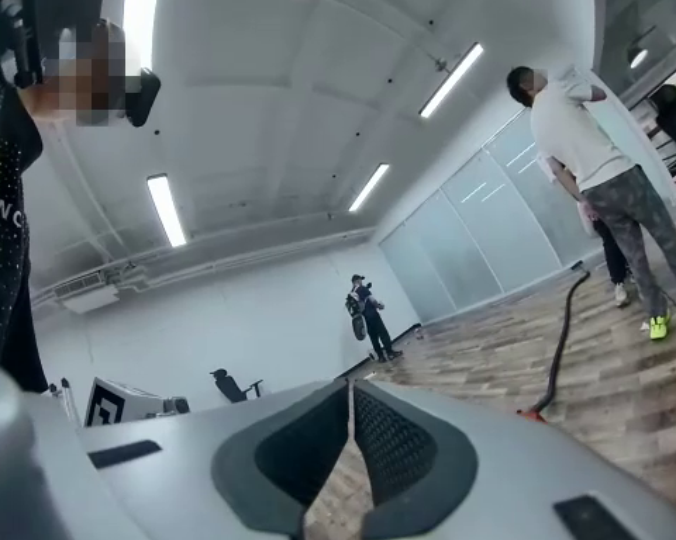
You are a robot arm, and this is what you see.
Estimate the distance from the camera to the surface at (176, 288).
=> 3.55 meters
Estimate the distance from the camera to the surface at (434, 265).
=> 4.48 meters
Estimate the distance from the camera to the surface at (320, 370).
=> 3.93 meters
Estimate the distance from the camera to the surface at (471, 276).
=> 3.85 meters
